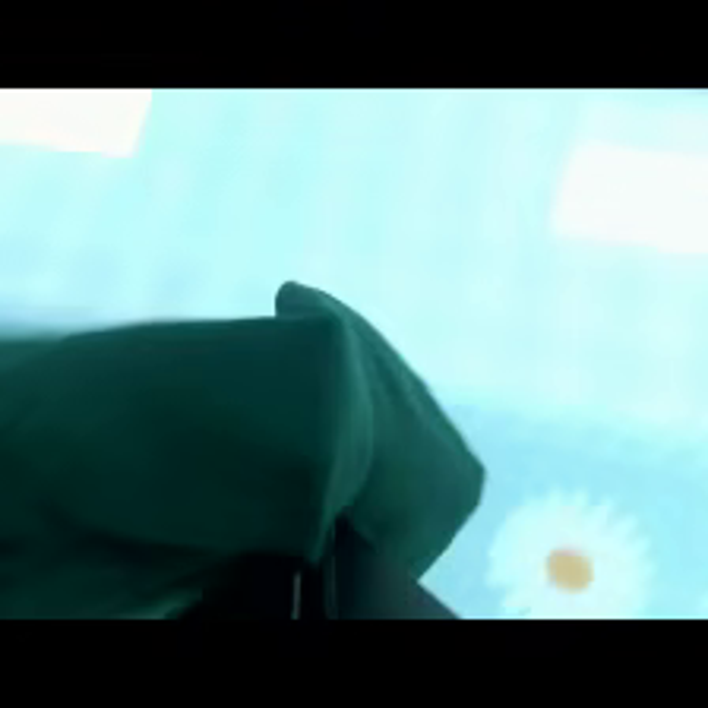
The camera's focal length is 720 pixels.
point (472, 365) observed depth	63 cm.
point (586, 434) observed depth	60 cm.
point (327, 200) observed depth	71 cm.
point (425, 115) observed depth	73 cm.
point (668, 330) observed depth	63 cm.
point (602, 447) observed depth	59 cm.
